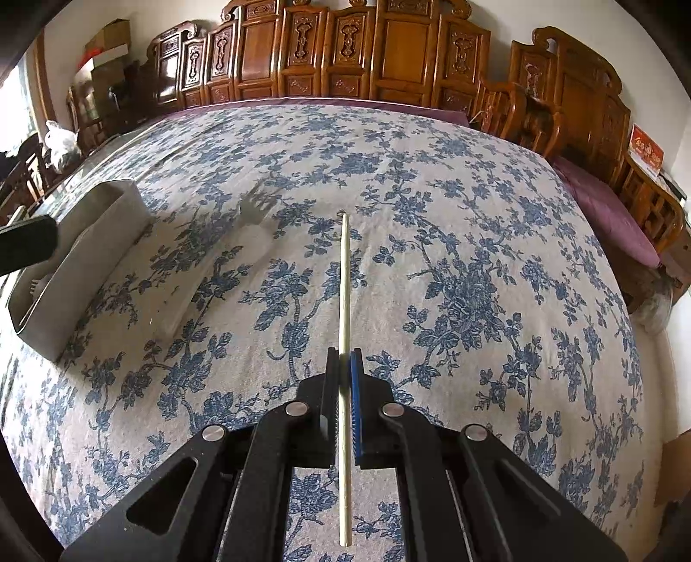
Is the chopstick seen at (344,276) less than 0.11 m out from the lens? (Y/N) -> N.
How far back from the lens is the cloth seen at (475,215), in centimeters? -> Approx. 24.2 cm.
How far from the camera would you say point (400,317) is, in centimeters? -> Approx. 17.2 cm.
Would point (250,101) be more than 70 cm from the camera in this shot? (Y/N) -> Y.
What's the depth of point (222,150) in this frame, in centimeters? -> Approx. 34.2 cm.
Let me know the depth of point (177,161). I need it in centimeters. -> Approx. 33.5 cm.
